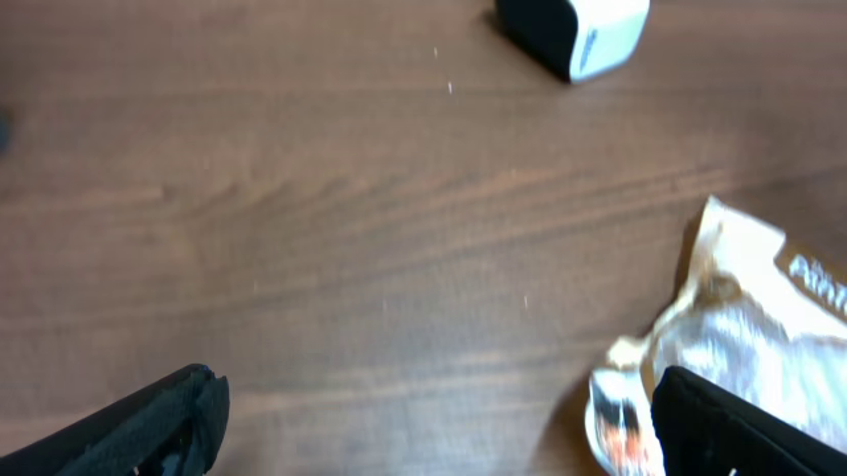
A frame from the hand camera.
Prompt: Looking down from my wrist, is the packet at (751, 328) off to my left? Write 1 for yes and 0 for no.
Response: 0

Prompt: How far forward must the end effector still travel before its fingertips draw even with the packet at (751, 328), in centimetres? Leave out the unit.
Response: 8.5

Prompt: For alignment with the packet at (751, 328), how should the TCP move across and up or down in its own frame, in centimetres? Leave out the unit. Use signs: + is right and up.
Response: 14.8, -4.9

